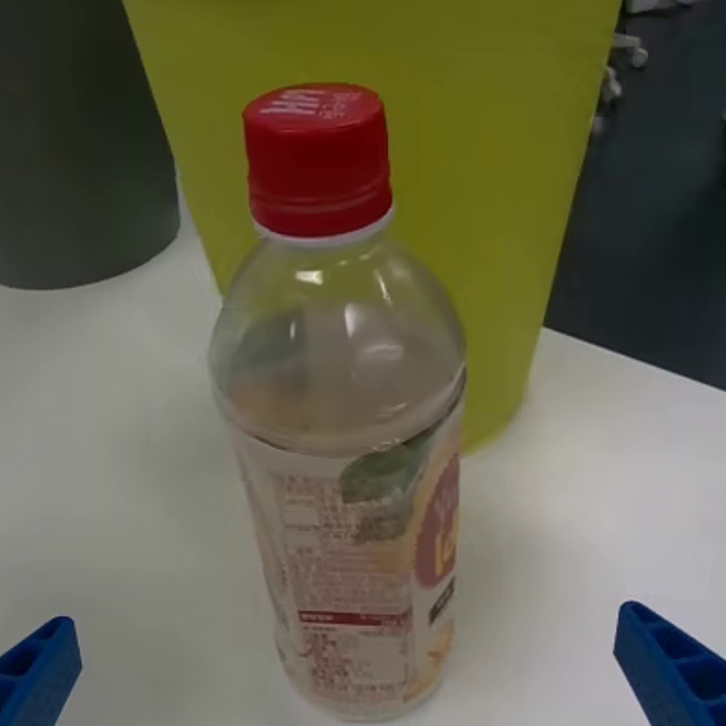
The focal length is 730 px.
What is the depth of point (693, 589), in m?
0.301
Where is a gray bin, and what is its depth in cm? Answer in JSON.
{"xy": [25, 101], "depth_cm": 41.5}
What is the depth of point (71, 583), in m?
0.324
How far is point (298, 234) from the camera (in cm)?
15.4
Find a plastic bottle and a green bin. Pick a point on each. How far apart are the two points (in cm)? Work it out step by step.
Plastic bottle: at (346, 433), depth ~ 17.0 cm
Green bin: at (379, 45), depth ~ 21.5 cm
Difference across the image ~ 11.4 cm
Depth difference = 21.5 - 17.0 = 4.5 cm
Distance = sqrt(difference across the image**2 + depth difference**2) = sqrt(11.4**2 + 4.5**2) = 12.3 cm
